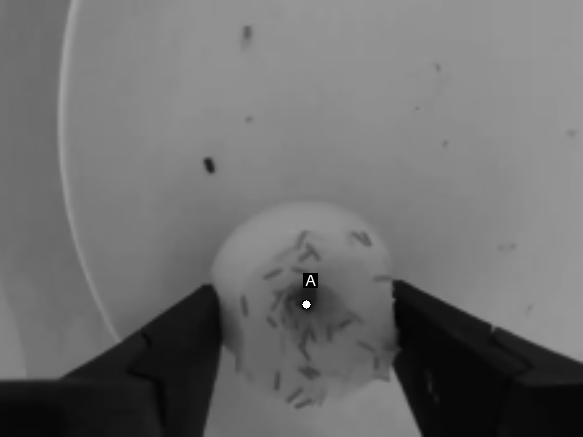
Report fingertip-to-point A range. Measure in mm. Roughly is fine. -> I'd put it at 15 mm.
